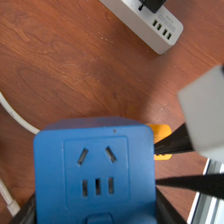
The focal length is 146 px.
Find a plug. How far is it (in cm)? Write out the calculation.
Position in the image: (95, 170)
Endpoints: (35, 177), (154, 174)
Apparent size = √((154 - 35)² + (177 - 174)²) = 119 px
Actual size ≈ 5.8 cm
Depth = focal length · actual size / apparent size = 146 · 5.8 / 119 = 7.1 cm
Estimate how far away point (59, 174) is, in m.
0.068
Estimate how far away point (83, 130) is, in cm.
7.1
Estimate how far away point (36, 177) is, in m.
0.068
